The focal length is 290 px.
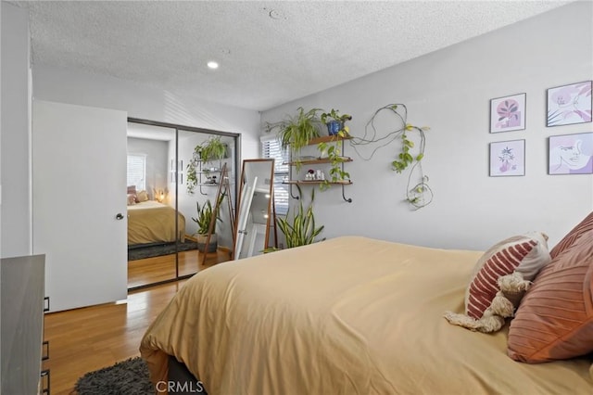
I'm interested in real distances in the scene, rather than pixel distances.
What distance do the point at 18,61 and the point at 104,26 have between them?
2.06ft

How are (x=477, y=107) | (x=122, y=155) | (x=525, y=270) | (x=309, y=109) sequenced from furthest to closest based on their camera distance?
(x=309, y=109) → (x=122, y=155) → (x=477, y=107) → (x=525, y=270)

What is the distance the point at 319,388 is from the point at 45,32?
3165mm

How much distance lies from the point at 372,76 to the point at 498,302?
2.77 m

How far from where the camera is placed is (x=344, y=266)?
1674mm

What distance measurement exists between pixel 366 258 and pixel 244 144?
3.18 m

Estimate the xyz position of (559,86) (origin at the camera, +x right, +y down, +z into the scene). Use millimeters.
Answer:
(1833, -773, 2047)

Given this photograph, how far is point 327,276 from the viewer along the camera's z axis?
4.87ft

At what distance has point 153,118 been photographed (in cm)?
362

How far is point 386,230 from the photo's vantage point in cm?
304

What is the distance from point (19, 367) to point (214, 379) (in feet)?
2.62

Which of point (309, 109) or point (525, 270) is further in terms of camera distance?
point (309, 109)

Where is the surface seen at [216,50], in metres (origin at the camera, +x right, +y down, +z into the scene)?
(-0.72, -1.33, 2.65)

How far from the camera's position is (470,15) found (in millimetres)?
2115

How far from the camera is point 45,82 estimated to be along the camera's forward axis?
294 cm

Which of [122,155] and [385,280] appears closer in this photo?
[385,280]

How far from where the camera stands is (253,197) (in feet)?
13.7

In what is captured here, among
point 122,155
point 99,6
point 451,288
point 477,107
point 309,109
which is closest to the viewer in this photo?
point 451,288

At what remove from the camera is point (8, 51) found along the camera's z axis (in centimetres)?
201

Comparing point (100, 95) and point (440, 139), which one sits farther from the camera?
point (100, 95)

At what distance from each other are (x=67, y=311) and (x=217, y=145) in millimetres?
2613

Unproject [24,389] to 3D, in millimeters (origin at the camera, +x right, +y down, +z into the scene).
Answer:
(-548, 387, 591)

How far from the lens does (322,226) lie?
3.70 m
